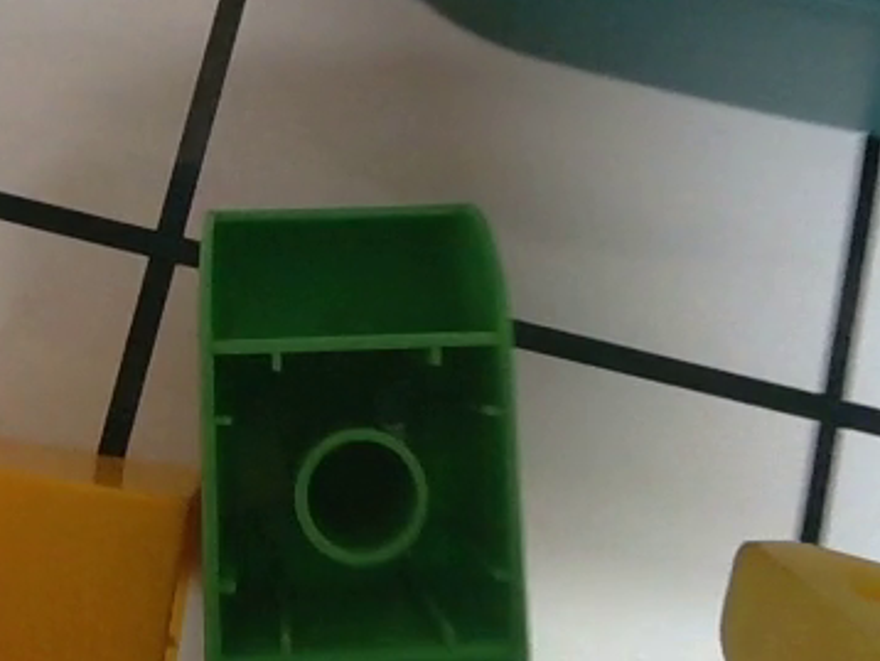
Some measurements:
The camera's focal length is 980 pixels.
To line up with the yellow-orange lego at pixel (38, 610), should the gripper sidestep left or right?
Left.
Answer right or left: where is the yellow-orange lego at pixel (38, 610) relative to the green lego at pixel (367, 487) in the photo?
Left.
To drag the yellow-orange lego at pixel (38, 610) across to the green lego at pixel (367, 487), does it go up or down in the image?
Up.
